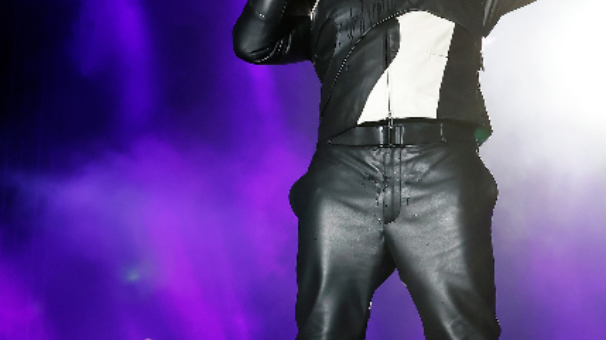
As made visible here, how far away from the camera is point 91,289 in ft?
46.3

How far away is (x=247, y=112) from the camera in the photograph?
14.8 metres

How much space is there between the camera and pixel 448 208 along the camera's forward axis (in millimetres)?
2436

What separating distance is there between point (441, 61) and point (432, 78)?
0.07m

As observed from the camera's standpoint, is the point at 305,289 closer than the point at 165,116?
Yes

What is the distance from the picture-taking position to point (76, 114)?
45.4 ft

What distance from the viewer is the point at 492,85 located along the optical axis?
13686mm

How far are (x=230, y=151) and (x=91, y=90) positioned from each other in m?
2.32

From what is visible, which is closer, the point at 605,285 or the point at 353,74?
the point at 353,74

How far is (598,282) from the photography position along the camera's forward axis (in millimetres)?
15031

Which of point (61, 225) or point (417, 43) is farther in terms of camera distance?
point (61, 225)

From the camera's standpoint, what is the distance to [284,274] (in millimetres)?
15265

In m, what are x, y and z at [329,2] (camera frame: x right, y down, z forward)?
(0.08, -0.51, 2.84)

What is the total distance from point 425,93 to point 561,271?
43.6 feet

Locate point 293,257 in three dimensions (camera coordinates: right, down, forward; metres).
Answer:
(-0.15, 1.41, 15.08)

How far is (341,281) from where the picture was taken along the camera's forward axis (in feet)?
8.04

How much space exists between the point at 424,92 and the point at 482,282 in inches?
21.8

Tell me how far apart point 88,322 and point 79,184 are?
6.82 feet

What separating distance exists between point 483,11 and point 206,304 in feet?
41.2

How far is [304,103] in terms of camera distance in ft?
48.3

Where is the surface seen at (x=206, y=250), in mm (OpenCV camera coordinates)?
(-1493, 1268, 14839)
